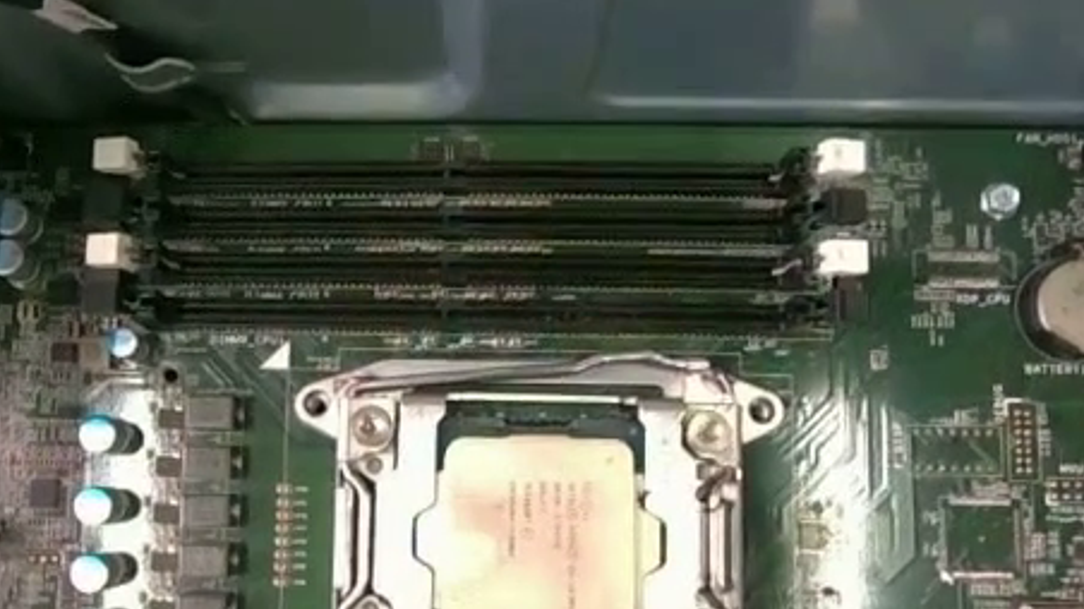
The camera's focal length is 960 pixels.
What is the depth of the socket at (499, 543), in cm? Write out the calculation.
Physical size ≈ 8.3 cm
Endpoints: (334, 543), (742, 543)
Apparent size = 742 − 334 = 408 px
Depth = focal length × physical size ÷ apparent size = 960 × 8.3 ÷ 408 = 19.5 cm
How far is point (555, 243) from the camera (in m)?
0.205
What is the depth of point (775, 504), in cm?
19.8
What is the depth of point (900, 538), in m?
0.197
